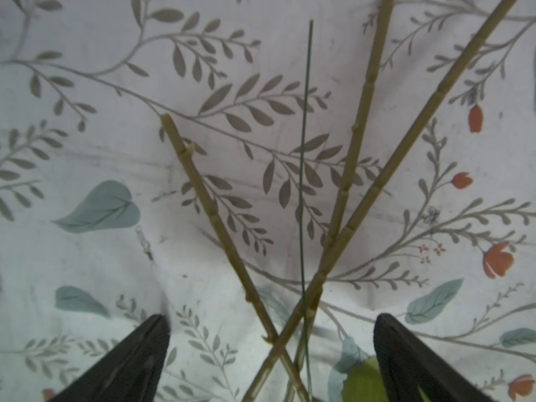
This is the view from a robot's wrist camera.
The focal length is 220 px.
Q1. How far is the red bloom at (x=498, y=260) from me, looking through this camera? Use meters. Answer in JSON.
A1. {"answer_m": 0.099}

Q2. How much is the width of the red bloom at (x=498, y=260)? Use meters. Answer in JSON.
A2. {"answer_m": 0.013}

